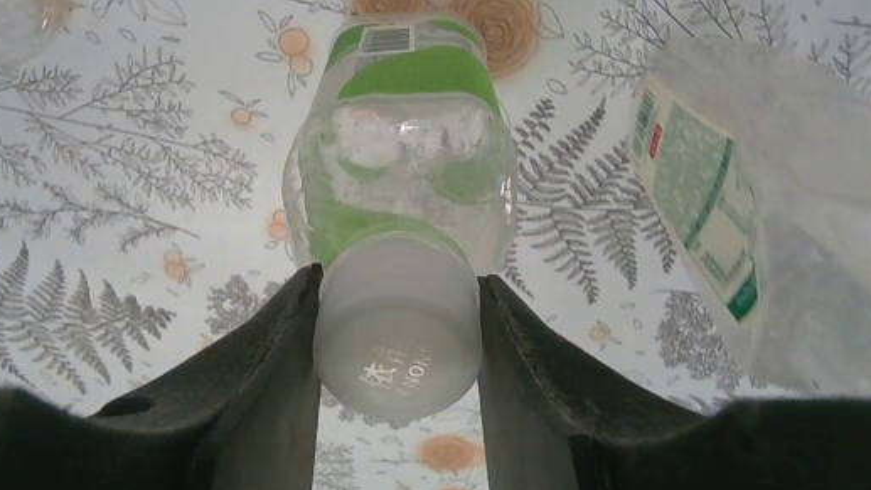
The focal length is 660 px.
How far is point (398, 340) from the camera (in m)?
0.126
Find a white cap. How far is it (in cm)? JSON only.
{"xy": [396, 351], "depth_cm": 12.6}
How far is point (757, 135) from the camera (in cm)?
17.8
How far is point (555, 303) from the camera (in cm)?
32.1
